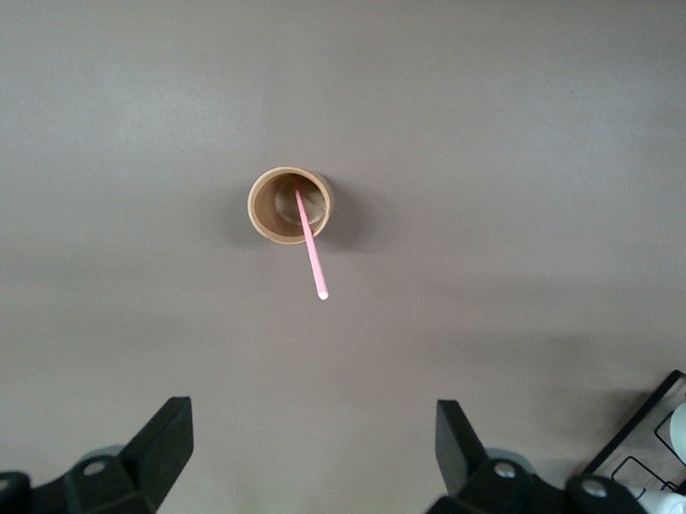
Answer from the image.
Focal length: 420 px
farther from lens, the pink chopstick located at [311, 247] or point [449, 94]: Point [449, 94].
farther from lens, point [372, 382] or point [167, 454]: Point [372, 382].
the pink chopstick located at [311, 247]–the black rack located at [643, 449] distance: 0.568 metres.
